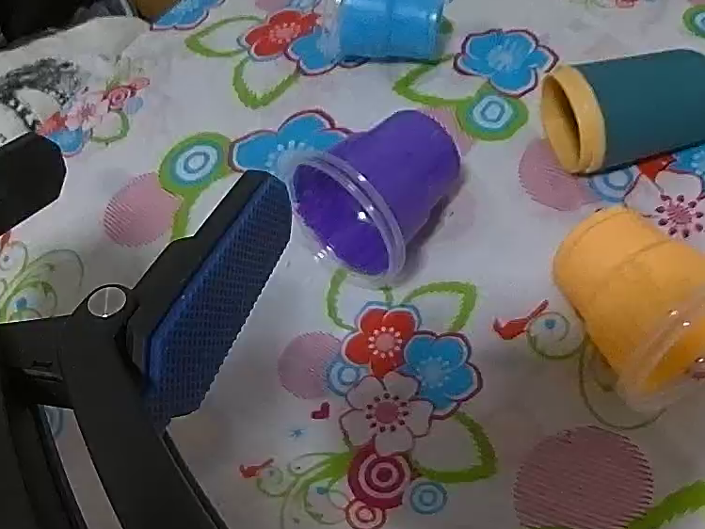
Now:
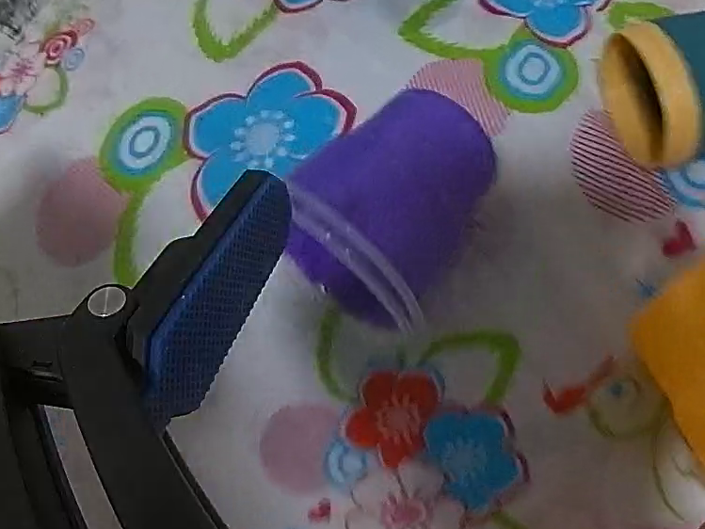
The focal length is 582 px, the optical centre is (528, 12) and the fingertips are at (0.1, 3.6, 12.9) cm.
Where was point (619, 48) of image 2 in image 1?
[551, 88]
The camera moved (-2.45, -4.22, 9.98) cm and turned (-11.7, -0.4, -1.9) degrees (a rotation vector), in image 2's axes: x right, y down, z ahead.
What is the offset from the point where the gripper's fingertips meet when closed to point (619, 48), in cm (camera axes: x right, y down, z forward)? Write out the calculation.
In image 1: (551, 88)
Lens distortion: small
Without the rotation = (551, 88) rotated by (11.7, 0.4, 1.9) degrees = (554, -31)
Disparity in y = -31 − 48 = -79 px
Pixels from centre = -31 − 12 = -43 px
Depth = (focal length × move down − pixels from centre × move ahead) ÷ disparity = (582 × (-4.22) − (-43) × 9.98) ÷ (-79) = (-2456.04 − (-429.14)) ÷ (-79) = -2026.9 ÷ (-79) = 25.7 cm
Right of the camera = (x − centre x) × depth ÷ focal length = (619 − 528) × 25.7 ÷ 582 = 4.0 cm
Down from the camera = (y − centre y) × depth ÷ focal length = (48 − 12) × 25.7 ÷ 582 = 1.6 cm
From the fingertips = (right, down, depth) − fingertips = (4.0, 1.6, 25.7) − (0.1, 3.6, 12.9) = (3.9, -2.0, 12.8) cm
Would closing now pinch that exact spot? no
